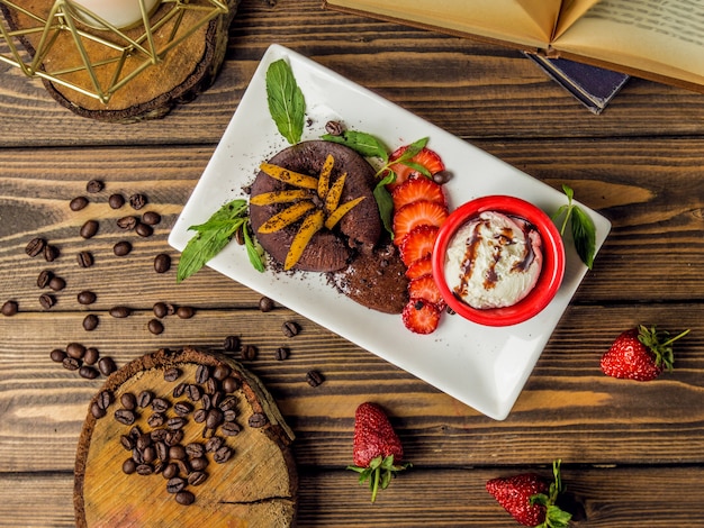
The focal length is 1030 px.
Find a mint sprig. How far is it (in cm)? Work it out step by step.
Position in the image: (218, 239)
Opposite edges: (177, 270), (247, 218)
Apparent size = sqrt((247 - 177)^2 + (270 - 218)^2) = 87 px
Actual size: about 5.3 cm
Depth = focal length * actual size / apparent size = 1030 * 5.3 / 87 = 62.7 cm
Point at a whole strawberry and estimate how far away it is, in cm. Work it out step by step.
Position in the image: (376, 448)
Opposite edges: (369, 402), (376, 499)
Apparent size = sqrt((376 - 369)^2 + (499 - 402)^2) = 97 px
Actual size: about 6.0 cm
Depth = focal length * actual size / apparent size = 1030 * 6.0 / 97 = 63.7 cm
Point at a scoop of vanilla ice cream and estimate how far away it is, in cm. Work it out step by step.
Position in the image: (494, 261)
Opposite edges: (453, 292), (534, 228)
Apparent size = sqrt((534 - 453)^2 + (292 - 228)^2) = 103 px
Actual size: about 5.9 cm
Depth = focal length * actual size / apparent size = 1030 * 5.9 / 103 = 59.0 cm
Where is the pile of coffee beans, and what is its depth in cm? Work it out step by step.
Position in the image: (172, 426)
Opposite edges: (125, 448), (264, 415)
Apparent size = sqrt((264 - 125)^2 + (448 - 415)^2) = 143 px
Actual size: about 8.9 cm
Depth = focal length * actual size / apparent size = 1030 * 8.9 / 143 = 64.1 cm
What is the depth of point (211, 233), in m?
0.625
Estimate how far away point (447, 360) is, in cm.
62.9
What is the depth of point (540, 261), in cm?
58.7
